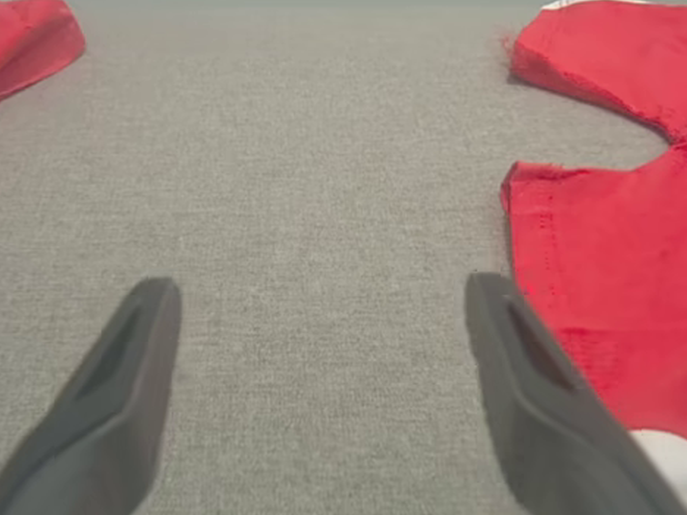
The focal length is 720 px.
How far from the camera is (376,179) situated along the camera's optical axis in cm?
30.0

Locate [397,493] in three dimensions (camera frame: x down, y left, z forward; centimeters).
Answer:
(6.5, -1.4, 20.5)

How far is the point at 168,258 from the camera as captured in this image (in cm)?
26.1

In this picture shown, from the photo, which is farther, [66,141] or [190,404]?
[66,141]

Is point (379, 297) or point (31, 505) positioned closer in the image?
point (31, 505)

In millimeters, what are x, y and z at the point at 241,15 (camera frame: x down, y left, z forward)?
(-156, 66, 456)

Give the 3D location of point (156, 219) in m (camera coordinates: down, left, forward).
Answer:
(-0.015, 0.072, 0.277)

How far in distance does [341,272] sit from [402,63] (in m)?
0.174

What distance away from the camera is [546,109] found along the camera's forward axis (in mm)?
349

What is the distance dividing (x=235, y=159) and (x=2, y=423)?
0.467 feet

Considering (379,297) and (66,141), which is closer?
(379,297)

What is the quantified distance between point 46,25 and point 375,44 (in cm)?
18.0

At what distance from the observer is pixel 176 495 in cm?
20.1

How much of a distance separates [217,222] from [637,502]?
223mm

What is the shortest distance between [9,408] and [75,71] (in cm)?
21.9

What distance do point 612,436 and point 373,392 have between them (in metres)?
0.152

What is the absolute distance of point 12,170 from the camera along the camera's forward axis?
30.0 centimetres

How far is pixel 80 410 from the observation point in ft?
0.265

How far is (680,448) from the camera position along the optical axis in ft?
0.648

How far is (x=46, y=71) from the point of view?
37.0 cm

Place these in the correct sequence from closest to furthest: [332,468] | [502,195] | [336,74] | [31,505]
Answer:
[31,505]
[332,468]
[502,195]
[336,74]

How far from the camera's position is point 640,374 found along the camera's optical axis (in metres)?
0.227

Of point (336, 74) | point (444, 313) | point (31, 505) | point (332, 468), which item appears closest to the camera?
point (31, 505)
